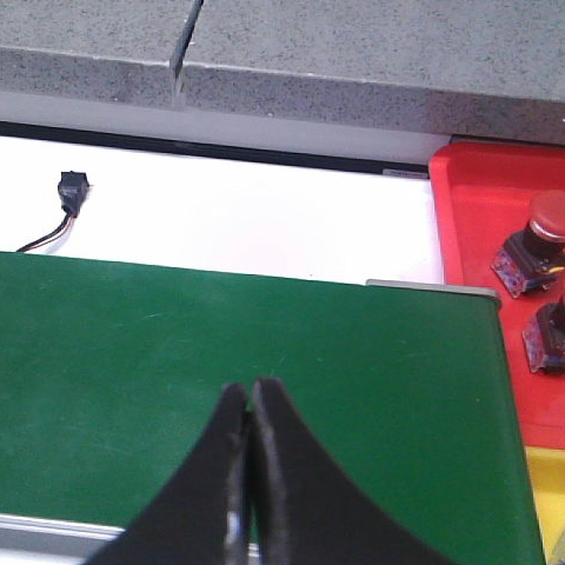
Which direction of camera yaw, right or left, would take the red plastic tray at (x=486, y=183) farther from the middle of the image? left
In a per-half count of items, which half's total, right or left, does the red plastic tray at (x=486, y=183) add to? right
